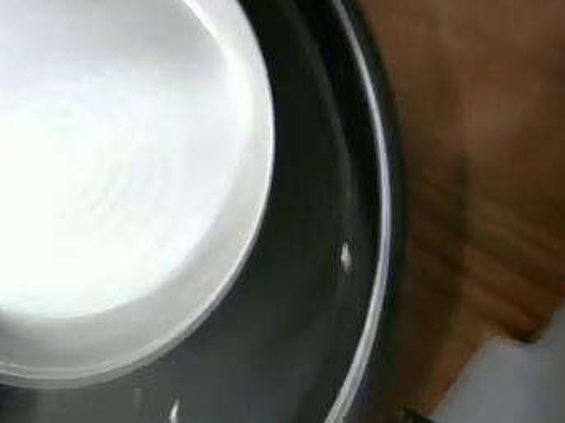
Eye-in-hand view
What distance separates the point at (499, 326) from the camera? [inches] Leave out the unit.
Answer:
8.4
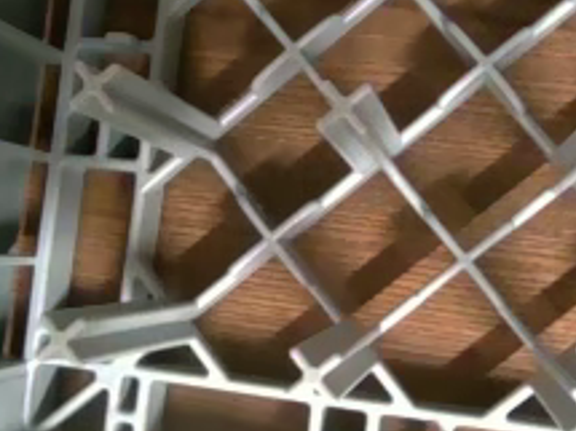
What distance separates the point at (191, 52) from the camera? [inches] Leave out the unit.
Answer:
10.2
